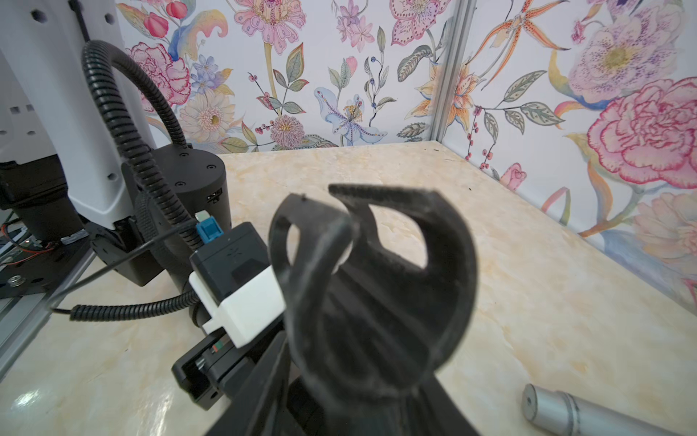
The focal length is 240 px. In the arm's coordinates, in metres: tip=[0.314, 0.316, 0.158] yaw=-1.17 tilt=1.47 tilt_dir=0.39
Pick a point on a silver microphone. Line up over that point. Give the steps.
Silver microphone: at (588, 415)
Where the gripper would land: below the picture
Offset right in the picture: about 0.188 m
Offset up in the picture: about 0.024 m
Picture right, in the arm's axes = (cos(yaw), sin(yaw)) = (cos(-1.17), sin(-1.17)) = (0.390, -0.921)
Picture up, in the arm's axes = (-sin(yaw), cos(yaw)) = (0.921, 0.390)
Move = offset right * picture right + offset up * picture up = 0.188 * (0.390, -0.921) + 0.024 * (0.921, 0.390) = (0.095, -0.164) m
New position = tip + move = (0.314, 0.316) + (0.095, -0.164) = (0.409, 0.152) m
Distance to move = sqrt(0.095^2 + (-0.164)^2) = 0.190 m
Lined up before the move (within 0.02 m)? 0.190 >= 0.02, so no
